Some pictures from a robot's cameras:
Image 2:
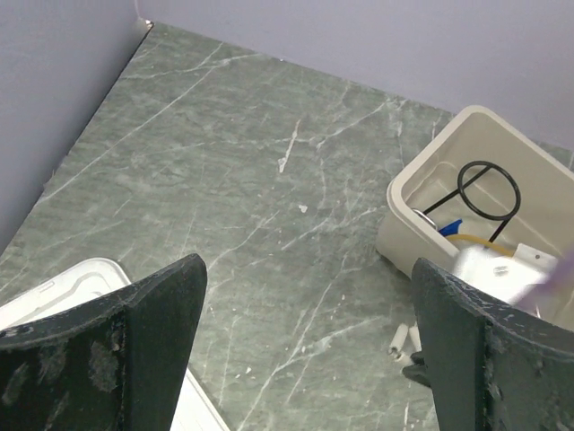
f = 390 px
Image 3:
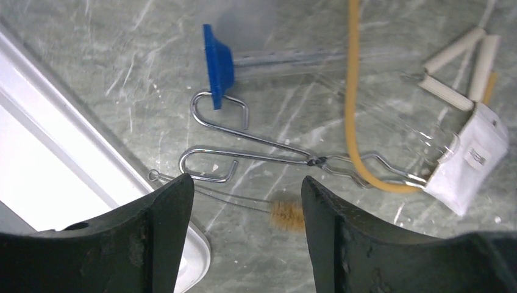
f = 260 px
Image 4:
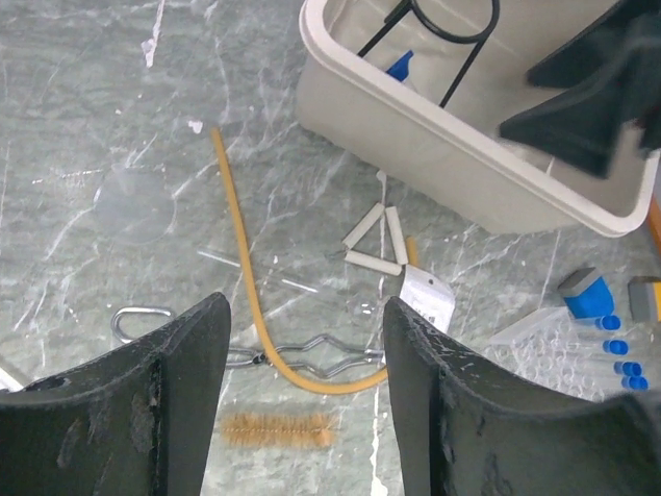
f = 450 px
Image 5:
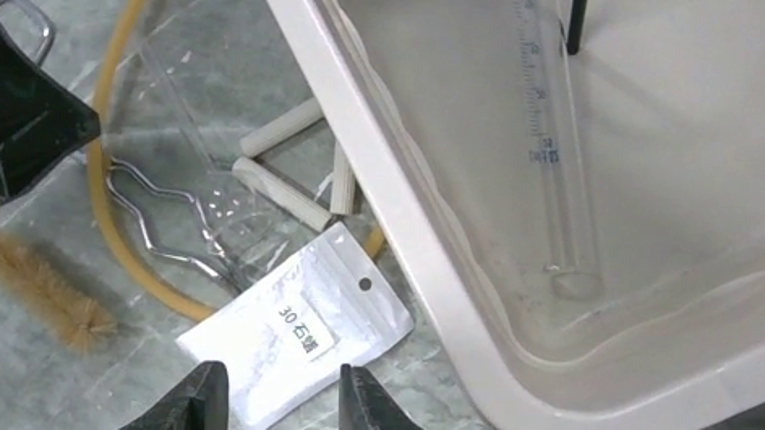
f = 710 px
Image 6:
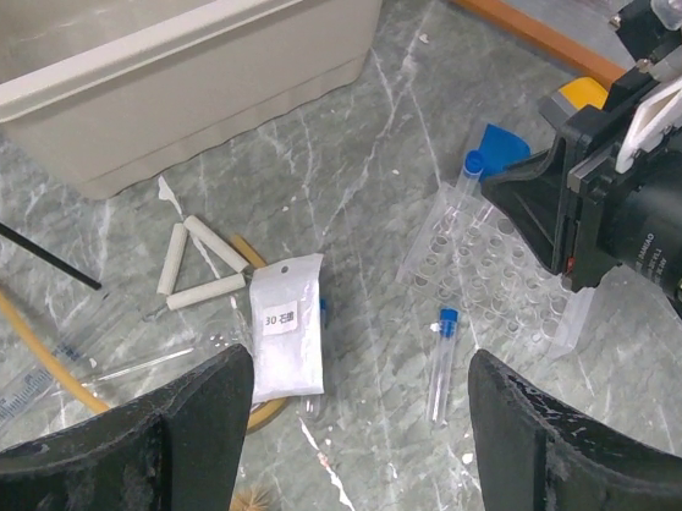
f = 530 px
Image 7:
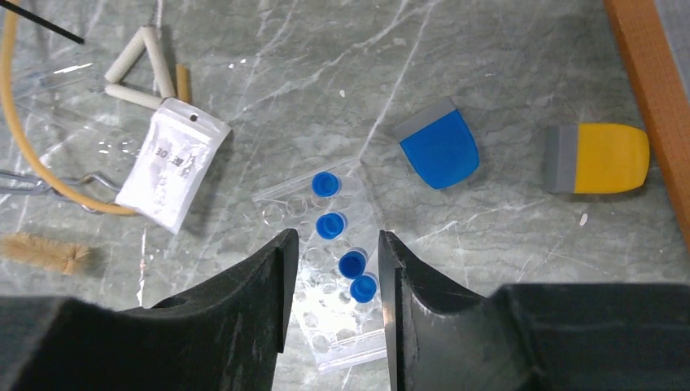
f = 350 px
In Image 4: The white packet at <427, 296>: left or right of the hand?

right

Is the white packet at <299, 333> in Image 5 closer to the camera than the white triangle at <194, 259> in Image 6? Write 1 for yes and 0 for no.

1

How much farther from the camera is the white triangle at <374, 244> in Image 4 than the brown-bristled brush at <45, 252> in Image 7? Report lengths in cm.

12.1

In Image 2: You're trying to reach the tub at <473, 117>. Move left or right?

right

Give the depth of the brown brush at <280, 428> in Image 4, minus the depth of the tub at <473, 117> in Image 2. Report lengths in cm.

-13.9

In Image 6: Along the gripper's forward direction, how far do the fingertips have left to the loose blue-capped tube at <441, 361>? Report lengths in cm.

12.5

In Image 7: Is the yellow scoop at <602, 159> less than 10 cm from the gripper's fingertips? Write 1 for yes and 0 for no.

0

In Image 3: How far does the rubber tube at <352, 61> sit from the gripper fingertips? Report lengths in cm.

14.6

